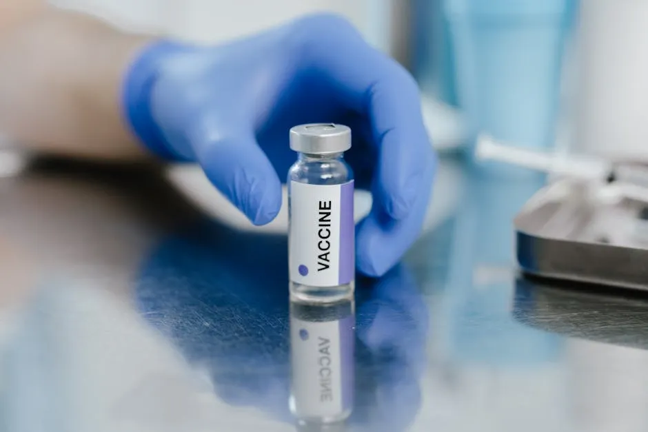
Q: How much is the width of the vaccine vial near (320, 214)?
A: roughly 2 centimeters
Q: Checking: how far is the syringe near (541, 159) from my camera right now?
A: roughly 53 centimeters
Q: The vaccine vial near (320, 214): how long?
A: roughly 6 centimeters
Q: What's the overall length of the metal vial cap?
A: roughly 2 centimeters
